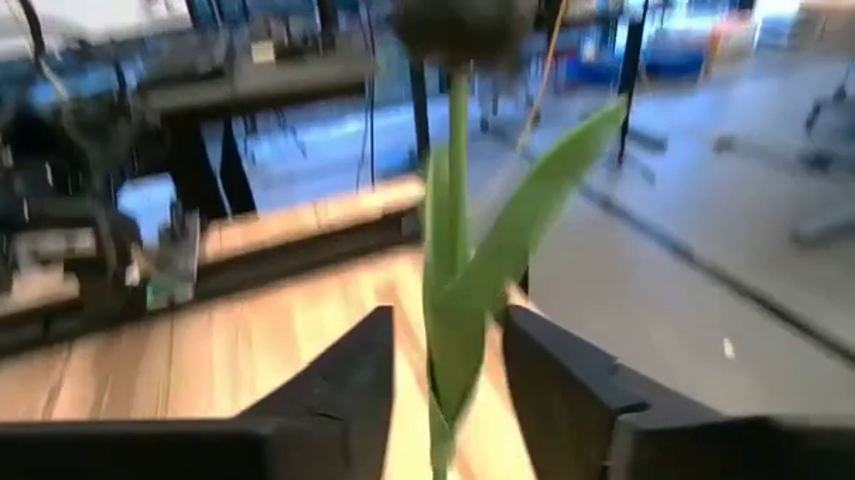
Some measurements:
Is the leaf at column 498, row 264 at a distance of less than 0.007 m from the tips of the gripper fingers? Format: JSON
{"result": false}

